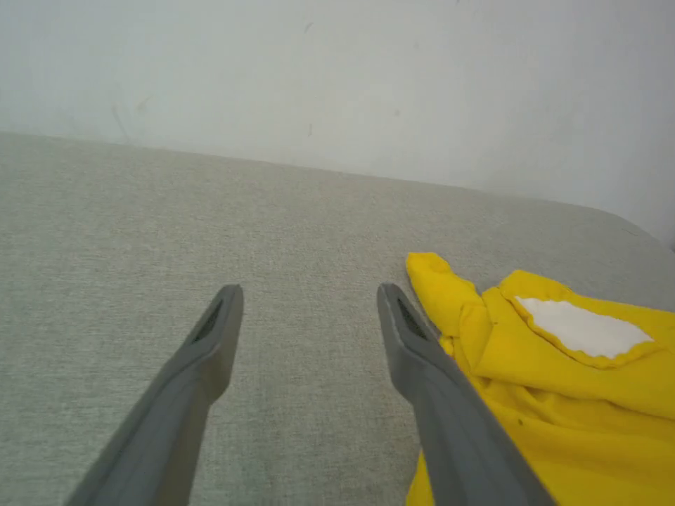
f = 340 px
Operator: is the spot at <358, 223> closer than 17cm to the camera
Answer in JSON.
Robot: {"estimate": false}
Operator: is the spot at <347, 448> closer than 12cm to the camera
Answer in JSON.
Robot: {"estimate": false}
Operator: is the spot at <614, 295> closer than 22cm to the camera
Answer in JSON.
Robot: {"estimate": false}
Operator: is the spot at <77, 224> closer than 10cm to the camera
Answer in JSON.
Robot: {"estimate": false}
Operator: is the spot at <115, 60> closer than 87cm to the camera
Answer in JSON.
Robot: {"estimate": true}
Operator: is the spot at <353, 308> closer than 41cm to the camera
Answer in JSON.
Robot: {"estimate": true}
